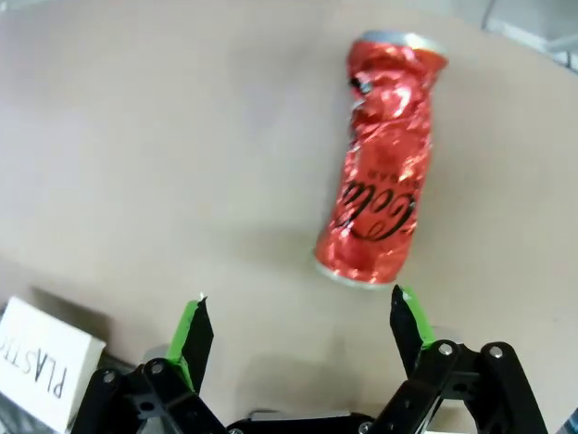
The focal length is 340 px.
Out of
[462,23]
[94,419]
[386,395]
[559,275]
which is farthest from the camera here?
[386,395]

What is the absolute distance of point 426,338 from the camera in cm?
10.0

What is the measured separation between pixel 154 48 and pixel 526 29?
25.0cm

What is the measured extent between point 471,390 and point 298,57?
0.19 metres

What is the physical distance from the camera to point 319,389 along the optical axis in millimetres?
260

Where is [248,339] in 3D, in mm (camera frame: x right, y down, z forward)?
(-32, 97, 255)

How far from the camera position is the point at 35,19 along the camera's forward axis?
0.20 m

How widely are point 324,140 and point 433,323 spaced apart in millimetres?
152

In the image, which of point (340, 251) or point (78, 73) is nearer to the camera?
point (340, 251)

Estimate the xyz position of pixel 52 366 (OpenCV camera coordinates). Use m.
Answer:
(-0.211, 0.132, 0.227)

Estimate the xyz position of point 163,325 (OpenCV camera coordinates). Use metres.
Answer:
(-0.108, 0.093, 0.267)

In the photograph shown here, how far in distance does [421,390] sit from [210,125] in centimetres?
19.1

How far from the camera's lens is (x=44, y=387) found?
8.49 inches

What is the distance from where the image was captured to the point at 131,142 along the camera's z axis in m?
0.22

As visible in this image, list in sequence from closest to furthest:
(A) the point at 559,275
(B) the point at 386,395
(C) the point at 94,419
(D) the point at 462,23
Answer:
(C) the point at 94,419 → (D) the point at 462,23 → (A) the point at 559,275 → (B) the point at 386,395

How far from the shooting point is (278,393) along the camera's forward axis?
26.9 centimetres

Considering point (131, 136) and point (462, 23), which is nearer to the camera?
point (462, 23)

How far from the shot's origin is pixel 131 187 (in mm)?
233

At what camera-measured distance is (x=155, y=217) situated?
23.7cm

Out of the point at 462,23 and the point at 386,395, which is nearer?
the point at 462,23

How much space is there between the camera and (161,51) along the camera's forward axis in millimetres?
200

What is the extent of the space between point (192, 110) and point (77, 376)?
0.24 m

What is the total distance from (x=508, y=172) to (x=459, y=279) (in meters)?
0.08
